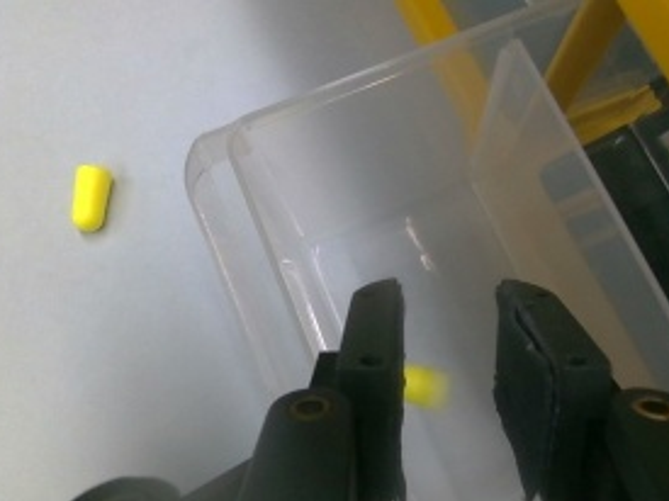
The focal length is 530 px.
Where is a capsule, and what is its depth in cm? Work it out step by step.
Location: (93, 181)
Opposite edges: (88, 232), (94, 166)
Apparent span = √((94 - 88)² + (232 - 166)²) = 66 px
Physical span ≈ 2.5 cm
Distance = focal length × physical span / apparent span = 530 × 2.5 / 66 = 20.1 cm
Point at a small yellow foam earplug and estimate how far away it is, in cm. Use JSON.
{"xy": [424, 380], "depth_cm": 19.7}
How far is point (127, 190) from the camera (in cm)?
21.0
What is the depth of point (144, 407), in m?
0.19
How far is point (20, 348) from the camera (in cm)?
19.5
